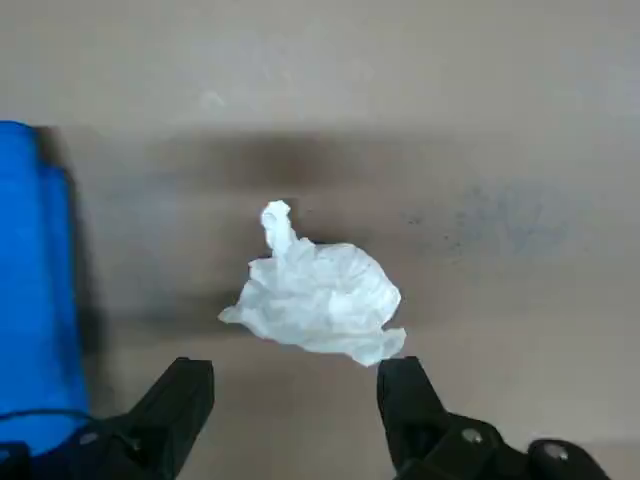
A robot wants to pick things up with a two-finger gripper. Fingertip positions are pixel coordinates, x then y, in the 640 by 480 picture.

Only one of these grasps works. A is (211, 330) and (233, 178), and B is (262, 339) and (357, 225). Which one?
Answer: B

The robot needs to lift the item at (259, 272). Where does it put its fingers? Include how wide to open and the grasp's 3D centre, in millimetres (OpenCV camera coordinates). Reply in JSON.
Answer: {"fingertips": [[291, 349], [366, 226]], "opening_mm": 85, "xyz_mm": [3, 26, 222]}

